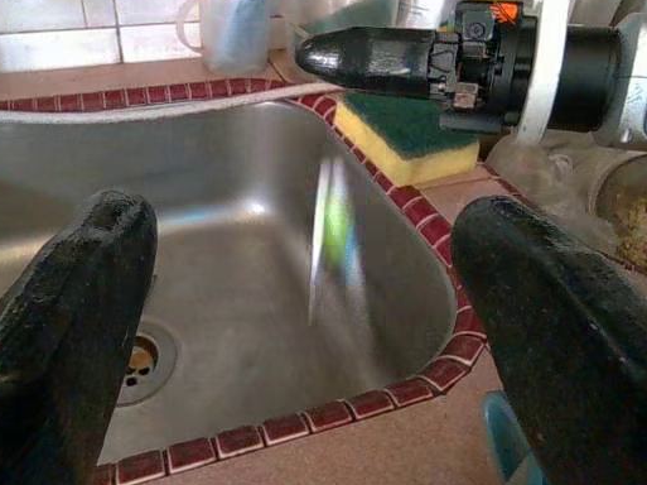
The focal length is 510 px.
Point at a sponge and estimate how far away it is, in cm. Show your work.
Pixel: (405, 134)
Edge pixels: (342, 133), (478, 151)
Span in pixels = √((478 - 342)² + (151 - 133)²) = 137 px
True span ≈ 10.5 cm
Distance from the camera = focal length · true span / span in pixels = 510 · 10.5 / 137 = 39.1 cm
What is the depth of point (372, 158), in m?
0.388
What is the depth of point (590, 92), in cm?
21.8
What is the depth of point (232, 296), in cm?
48.4
